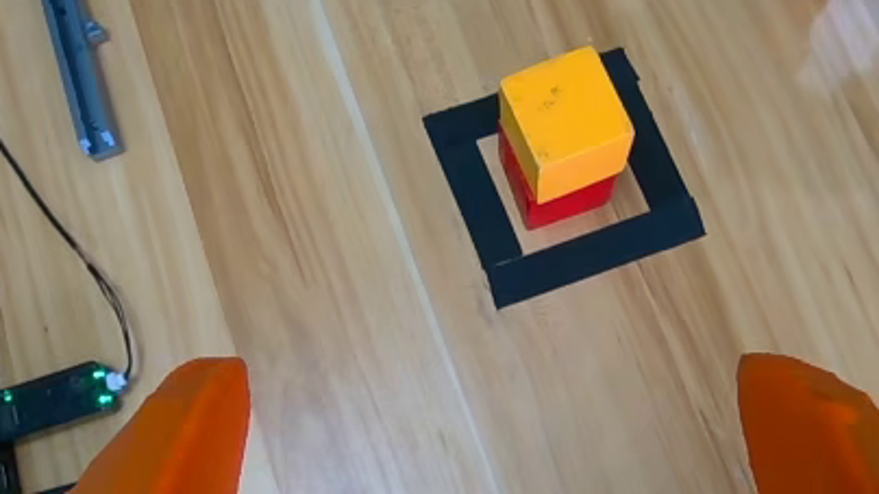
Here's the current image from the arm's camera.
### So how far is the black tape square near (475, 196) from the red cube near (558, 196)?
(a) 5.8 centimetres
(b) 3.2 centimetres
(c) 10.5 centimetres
(a) 5.8 centimetres

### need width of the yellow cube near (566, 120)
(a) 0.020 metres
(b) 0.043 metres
(b) 0.043 metres

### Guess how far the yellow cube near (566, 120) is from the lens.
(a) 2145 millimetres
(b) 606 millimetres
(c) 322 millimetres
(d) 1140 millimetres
(c) 322 millimetres

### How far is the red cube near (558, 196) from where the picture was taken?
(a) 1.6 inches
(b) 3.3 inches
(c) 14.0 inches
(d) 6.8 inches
(c) 14.0 inches

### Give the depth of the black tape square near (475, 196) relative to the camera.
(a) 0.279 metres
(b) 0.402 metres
(b) 0.402 metres

